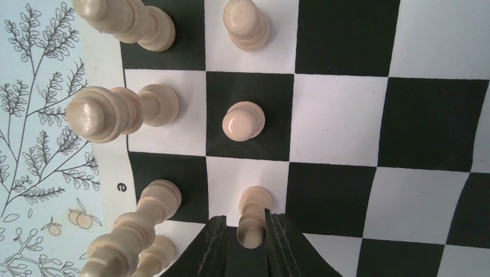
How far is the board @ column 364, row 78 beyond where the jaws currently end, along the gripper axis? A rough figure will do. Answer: 0.03 meters.
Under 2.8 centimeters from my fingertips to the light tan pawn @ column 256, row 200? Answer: Yes.
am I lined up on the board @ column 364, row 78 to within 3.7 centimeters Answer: No.
